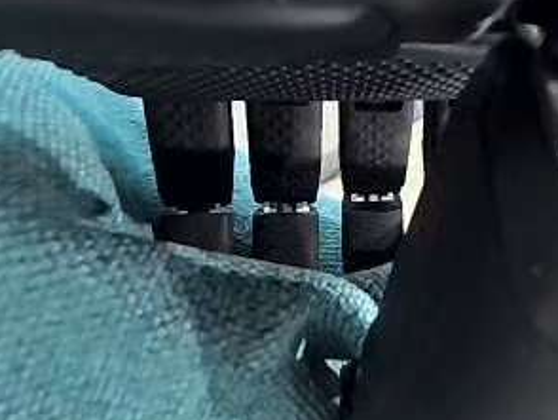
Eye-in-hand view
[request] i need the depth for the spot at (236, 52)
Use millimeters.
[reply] ~66 mm.
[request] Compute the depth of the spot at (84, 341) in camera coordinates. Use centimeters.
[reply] ~8.3 cm.
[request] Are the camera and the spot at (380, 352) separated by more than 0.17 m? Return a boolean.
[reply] False
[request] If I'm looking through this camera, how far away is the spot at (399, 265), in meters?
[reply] ~0.078 m.
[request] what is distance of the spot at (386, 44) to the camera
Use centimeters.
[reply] ~6.7 cm.
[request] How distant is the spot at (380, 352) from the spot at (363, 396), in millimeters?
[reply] ~8 mm.
